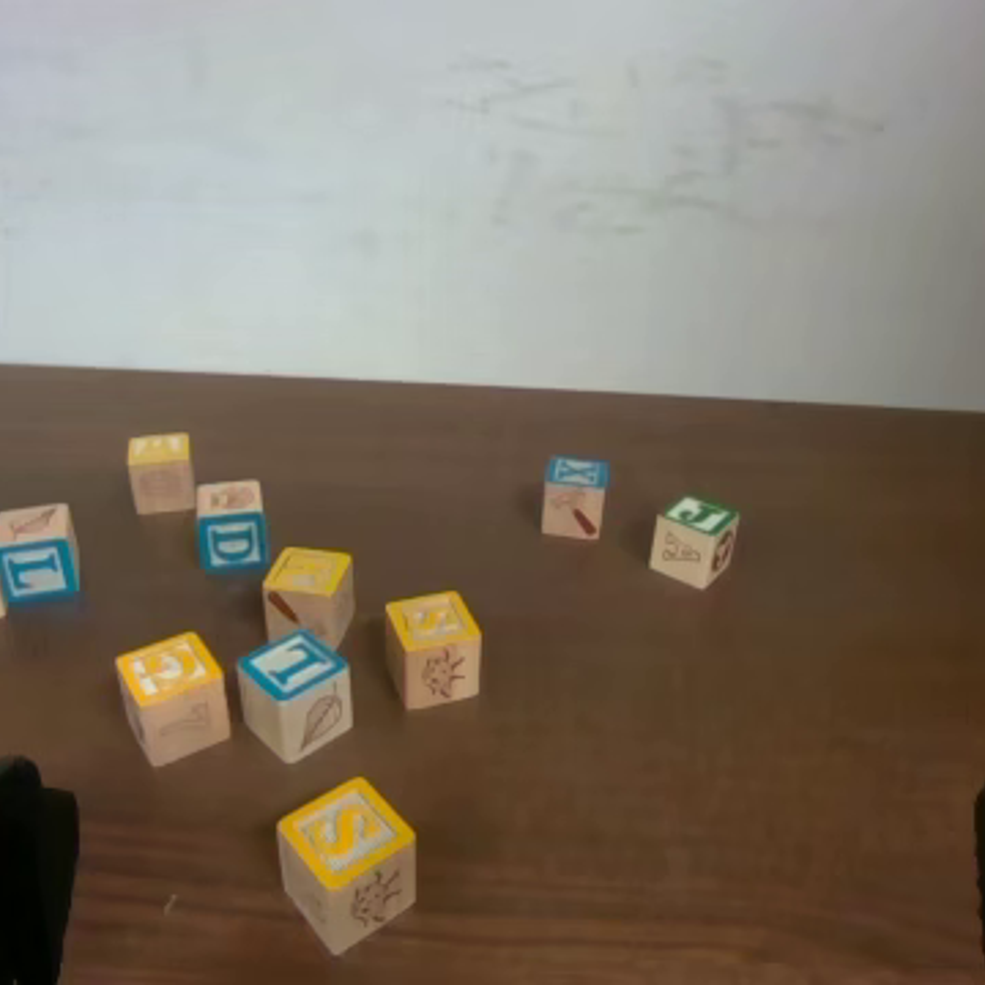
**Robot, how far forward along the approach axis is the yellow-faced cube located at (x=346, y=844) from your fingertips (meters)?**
About 0.118 m.

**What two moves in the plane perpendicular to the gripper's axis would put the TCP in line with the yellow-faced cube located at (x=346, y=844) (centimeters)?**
Shift 4.0 cm to the left and 12.8 cm down.

